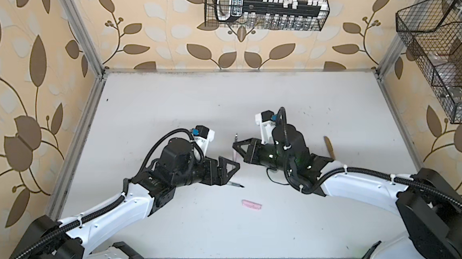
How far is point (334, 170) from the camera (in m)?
0.593
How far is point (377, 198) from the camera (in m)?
0.511
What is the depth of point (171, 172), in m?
0.645
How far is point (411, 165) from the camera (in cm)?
95.9
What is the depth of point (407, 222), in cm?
45.8
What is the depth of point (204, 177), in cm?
73.7
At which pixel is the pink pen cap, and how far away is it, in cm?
(248, 203), 87.6 cm
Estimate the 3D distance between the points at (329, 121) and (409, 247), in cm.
58.4
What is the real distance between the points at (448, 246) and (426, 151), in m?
0.657
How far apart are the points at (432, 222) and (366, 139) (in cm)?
60.2
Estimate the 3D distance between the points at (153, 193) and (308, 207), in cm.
47.8
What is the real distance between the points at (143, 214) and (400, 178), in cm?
47.4
